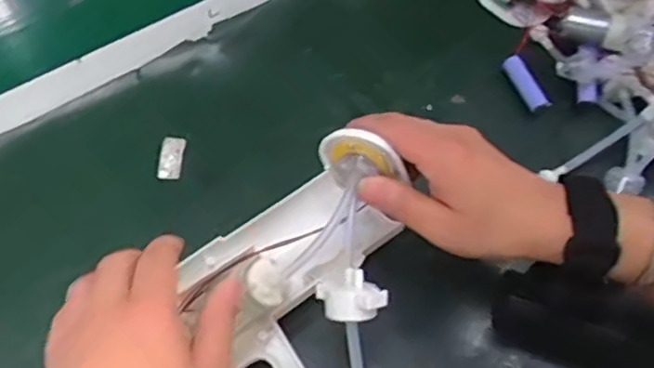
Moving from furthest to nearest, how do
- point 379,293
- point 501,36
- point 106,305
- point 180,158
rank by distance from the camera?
point 501,36, point 180,158, point 379,293, point 106,305

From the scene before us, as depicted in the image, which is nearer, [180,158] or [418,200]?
[418,200]

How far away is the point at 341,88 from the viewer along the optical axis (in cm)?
51.5

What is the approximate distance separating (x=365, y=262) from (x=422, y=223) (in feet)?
0.27

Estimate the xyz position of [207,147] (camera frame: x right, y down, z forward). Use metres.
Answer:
(-0.089, -0.027, 0.496)

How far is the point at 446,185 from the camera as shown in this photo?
0.35 metres

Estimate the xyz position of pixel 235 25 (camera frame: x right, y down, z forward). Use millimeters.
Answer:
(-73, -127, 530)

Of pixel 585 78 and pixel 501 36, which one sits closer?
pixel 585 78

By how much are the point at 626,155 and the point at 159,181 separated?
1.133ft

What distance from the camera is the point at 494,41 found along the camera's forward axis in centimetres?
56.4

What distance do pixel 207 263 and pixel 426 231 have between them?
0.482ft

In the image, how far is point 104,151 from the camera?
486mm

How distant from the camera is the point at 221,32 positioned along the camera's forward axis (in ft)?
1.74

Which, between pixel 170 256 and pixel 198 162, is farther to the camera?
pixel 198 162

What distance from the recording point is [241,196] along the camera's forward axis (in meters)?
0.48

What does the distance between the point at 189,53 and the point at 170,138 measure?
0.08 metres

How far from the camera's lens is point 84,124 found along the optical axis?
493mm

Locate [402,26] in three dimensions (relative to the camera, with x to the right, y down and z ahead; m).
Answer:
(0.062, -0.129, 0.545)

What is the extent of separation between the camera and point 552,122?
0.51 meters

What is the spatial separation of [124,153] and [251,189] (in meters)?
0.10

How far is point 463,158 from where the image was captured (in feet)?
1.13

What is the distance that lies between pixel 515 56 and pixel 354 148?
0.23m

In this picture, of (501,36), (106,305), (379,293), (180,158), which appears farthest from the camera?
(501,36)
